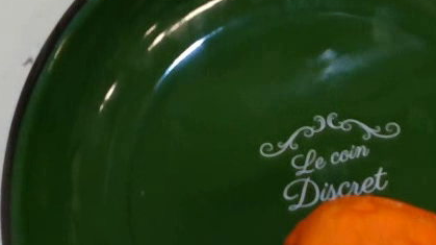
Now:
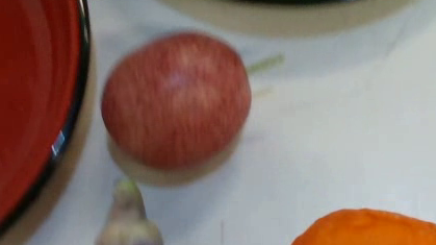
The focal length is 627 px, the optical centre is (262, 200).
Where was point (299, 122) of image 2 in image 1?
out of view
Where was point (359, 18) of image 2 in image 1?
out of view
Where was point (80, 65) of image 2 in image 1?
out of view
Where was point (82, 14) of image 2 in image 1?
out of view
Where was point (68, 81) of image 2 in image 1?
out of view
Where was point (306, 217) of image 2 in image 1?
out of view
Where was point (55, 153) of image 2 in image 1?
out of view
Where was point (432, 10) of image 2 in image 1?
out of view
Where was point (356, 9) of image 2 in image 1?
out of view
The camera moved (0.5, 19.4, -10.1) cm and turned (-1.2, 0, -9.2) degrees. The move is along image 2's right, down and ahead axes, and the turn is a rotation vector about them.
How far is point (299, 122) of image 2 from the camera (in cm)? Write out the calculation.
In image 1: out of view, so can't triangulate
Depth ≈ 31.0 cm
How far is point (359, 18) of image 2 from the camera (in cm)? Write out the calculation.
In image 1: out of view, so can't triangulate
Depth ≈ 32.0 cm
